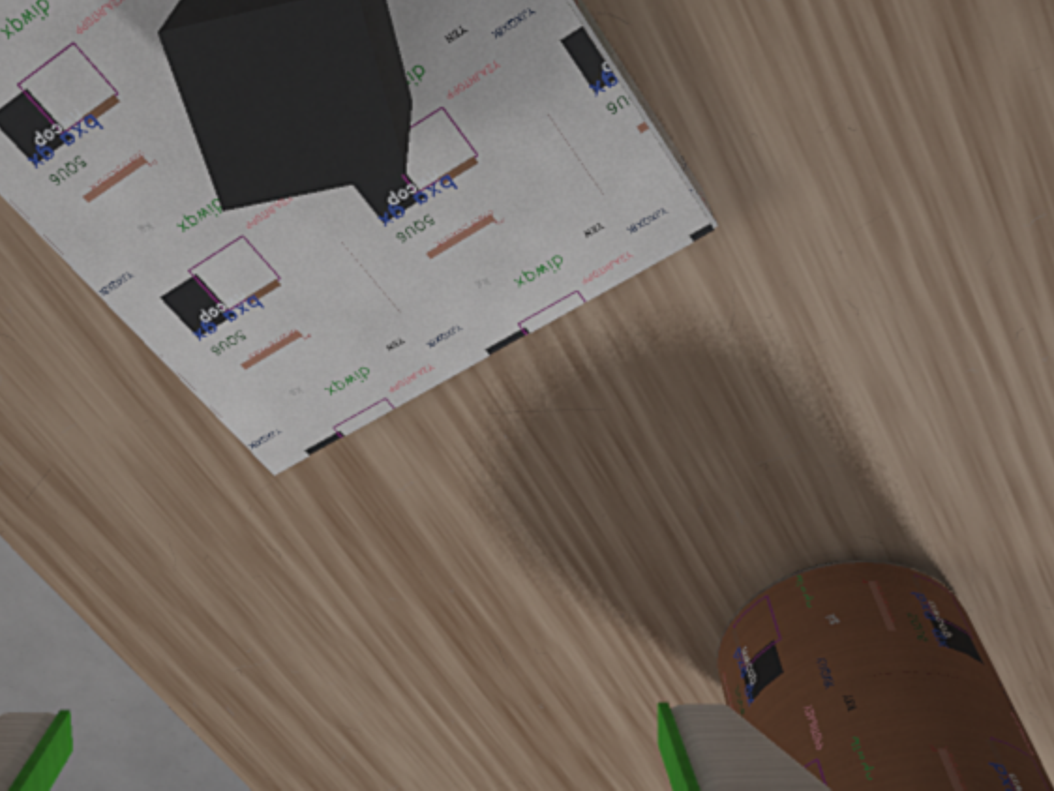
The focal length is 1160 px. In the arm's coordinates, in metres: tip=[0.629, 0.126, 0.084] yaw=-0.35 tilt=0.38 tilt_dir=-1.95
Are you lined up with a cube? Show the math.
Cube: pixel (291, 74)
Going straight down, the gripper lands at: (413, 128)
Gap right in the image ≈ -0.019 m
Gap up in the image ≈ 0.026 m
Image right, in the arm's axes = (cos(yaw), sin(yaw)) = (cos(-0.35), sin(-0.35)) = (0.939, -0.343)
Image up, in the arm's axes = (-sin(yaw), cos(yaw)) = (0.343, 0.939)
Move = gap right × image right + gap up × image up = -0.019 × (0.939, -0.343) + 0.026 × (0.343, 0.939) = (-0.009, 0.031) m
Goal = tip + move = (0.629, 0.126) + (-0.009, 0.031) = (0.620, 0.157) m
Distance to move = √((-0.009)² + 0.031²) = 0.032 m
Lined up (within 0.02 m)? 0.032 ≥ 0.02, so no
